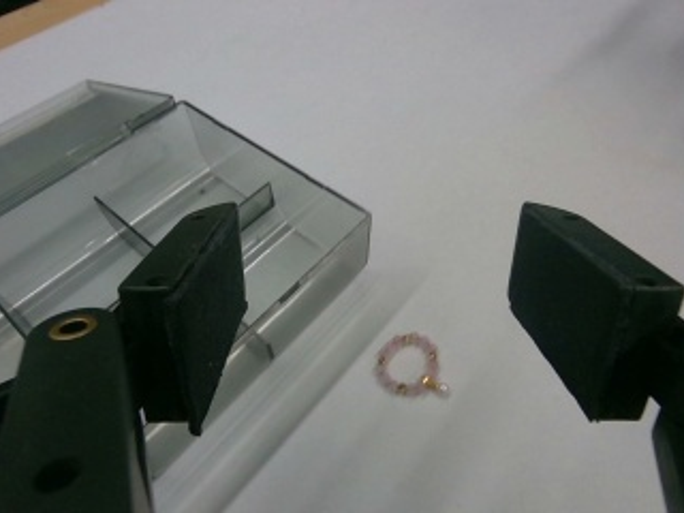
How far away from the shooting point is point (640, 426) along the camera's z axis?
0.582ft

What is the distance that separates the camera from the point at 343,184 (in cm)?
26.1

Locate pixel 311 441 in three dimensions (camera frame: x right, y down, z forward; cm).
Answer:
(-1.2, 7.1, 17.9)

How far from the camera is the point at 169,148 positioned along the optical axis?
0.245 metres

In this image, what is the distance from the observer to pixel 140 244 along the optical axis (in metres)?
0.219

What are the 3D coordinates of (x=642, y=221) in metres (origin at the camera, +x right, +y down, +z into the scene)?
(0.156, -0.018, 0.238)

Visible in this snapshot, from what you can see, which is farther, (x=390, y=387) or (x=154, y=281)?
(x=390, y=387)

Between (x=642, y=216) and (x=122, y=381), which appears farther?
(x=642, y=216)

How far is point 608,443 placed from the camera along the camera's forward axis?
0.174m

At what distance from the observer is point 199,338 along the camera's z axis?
0.272 ft

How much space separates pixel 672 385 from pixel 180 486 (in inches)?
6.38

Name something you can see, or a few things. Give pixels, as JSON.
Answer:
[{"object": "ring", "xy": [411, 366]}]

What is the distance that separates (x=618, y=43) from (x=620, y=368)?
0.353 m

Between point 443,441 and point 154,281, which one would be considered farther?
point 443,441

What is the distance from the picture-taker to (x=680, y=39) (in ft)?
1.110

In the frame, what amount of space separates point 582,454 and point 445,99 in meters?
0.223

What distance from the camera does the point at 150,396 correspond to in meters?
0.079

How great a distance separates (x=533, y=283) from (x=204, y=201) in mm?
196
